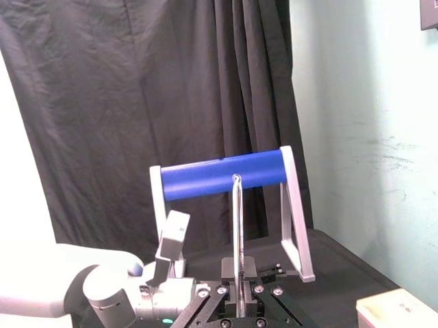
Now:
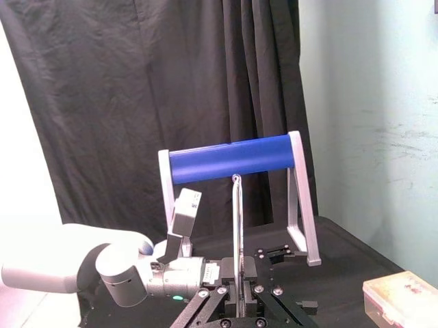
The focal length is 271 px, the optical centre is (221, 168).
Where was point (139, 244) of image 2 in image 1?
[129, 264]
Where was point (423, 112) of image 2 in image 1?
[413, 125]
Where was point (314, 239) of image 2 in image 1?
[307, 254]
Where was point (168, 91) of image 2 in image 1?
[162, 104]
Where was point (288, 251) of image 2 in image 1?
[280, 271]
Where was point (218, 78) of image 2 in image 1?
[212, 90]
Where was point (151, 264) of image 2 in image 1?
[140, 287]
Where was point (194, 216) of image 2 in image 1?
[182, 239]
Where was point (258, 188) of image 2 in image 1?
[253, 200]
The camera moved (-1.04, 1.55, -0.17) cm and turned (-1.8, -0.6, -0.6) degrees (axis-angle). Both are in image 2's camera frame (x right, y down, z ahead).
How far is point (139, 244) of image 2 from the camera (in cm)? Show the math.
Match in image 1: (129, 264)
Lens distortion: small
Without the rotation = (129, 264) rotated by (1.8, 0.6, 0.6) degrees = (132, 253)
Disparity in y = 253 − 244 = 9 px, too small to triangulate
Estimated depth ≈ 40.8 cm
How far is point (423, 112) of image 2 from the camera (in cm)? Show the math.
Match in image 1: (413, 125)
Lens distortion: small
Without the rotation = (413, 125) rotated by (1.8, 0.6, 0.6) degrees = (419, 118)
Disparity in y = 118 − 112 = 6 px, too small to triangulate
Estimated depth ≈ 70.7 cm
